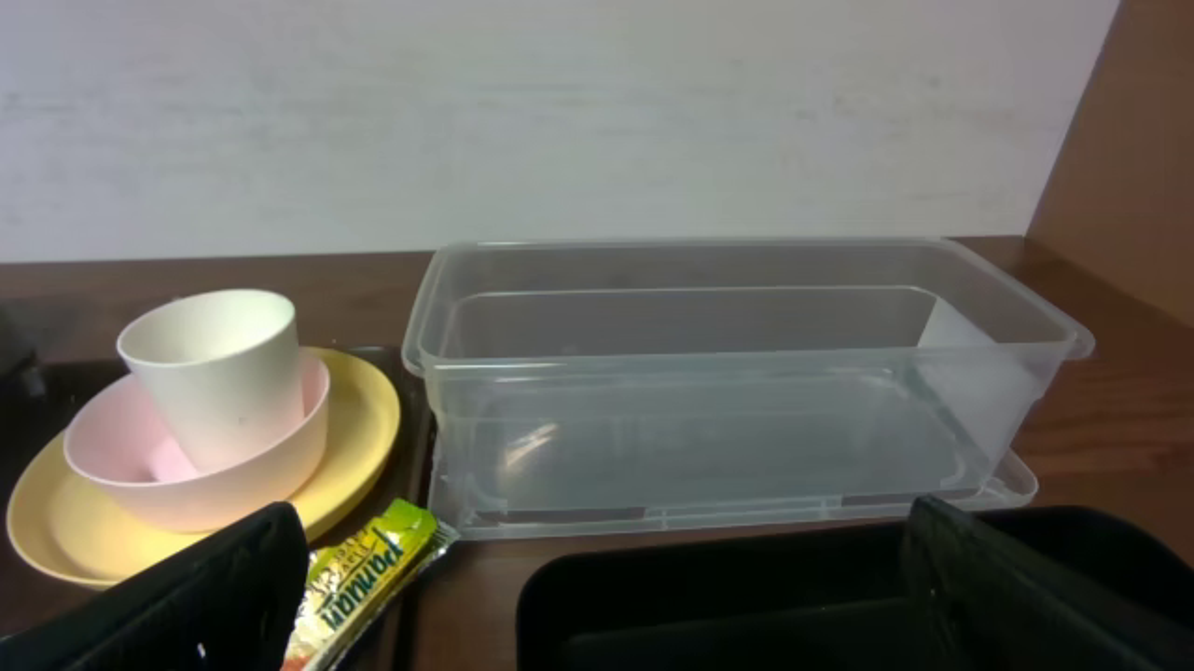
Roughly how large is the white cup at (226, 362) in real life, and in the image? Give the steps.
Physical size ≈ 8.8 cm
Edge pixels: (187, 299), (276, 441)
Apparent size = √((276 - 187)² + (441 - 299)²) = 168 px
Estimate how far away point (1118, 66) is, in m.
0.550
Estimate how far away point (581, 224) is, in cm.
60.7
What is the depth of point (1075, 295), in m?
0.538
